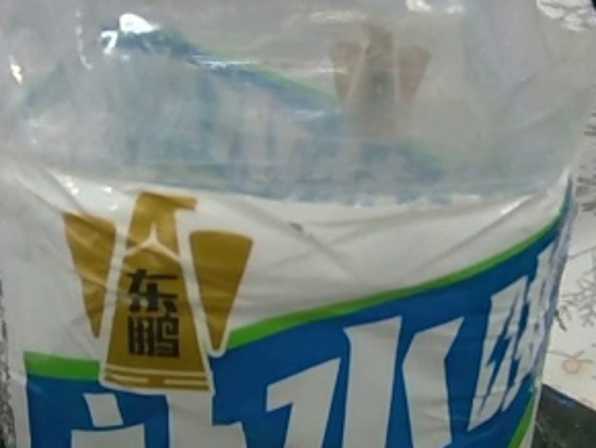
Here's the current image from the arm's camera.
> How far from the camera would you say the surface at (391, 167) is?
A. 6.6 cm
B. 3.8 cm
A.
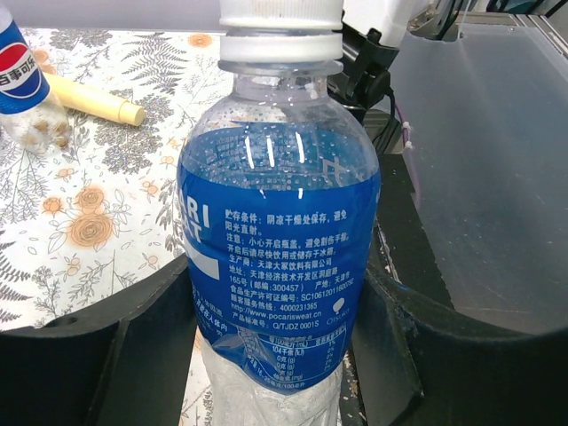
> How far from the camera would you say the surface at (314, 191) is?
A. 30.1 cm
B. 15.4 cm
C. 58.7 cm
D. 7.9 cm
D.
